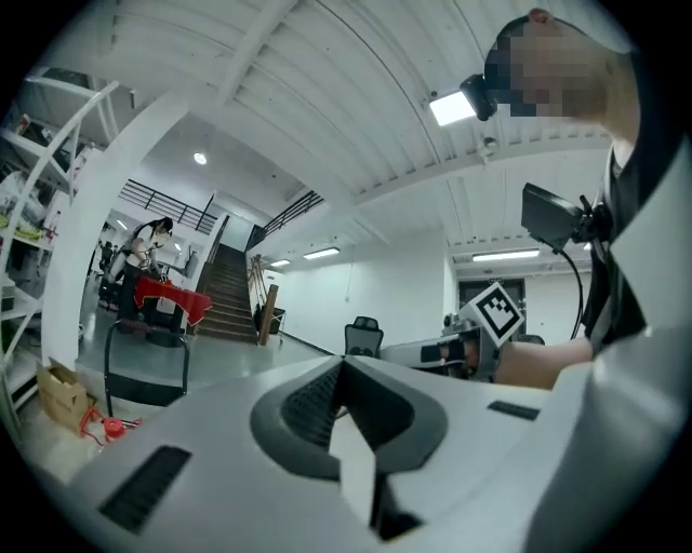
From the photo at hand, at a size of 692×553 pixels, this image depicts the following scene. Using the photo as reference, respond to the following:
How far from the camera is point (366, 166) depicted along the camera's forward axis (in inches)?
67.41

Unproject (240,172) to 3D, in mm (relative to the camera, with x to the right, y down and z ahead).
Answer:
(-3950, -3990, 5003)

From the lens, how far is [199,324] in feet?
7.619

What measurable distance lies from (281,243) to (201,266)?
1.933 metres

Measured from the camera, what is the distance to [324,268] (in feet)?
13.834

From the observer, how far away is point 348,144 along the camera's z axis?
57.27 inches

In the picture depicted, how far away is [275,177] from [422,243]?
5734mm

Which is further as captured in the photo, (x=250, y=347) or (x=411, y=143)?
(x=250, y=347)

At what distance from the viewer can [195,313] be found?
1.540 m

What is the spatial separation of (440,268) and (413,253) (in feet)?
1.815

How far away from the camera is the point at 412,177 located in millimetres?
1612

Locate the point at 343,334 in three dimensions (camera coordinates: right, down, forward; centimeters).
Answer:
(-1.5, 118.4, 320.8)

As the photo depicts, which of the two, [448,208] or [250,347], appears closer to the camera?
[448,208]

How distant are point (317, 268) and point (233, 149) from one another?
16.445ft

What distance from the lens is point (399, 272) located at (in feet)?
9.150

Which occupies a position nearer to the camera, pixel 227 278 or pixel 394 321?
pixel 394 321

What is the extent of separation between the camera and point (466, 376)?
0.516 feet
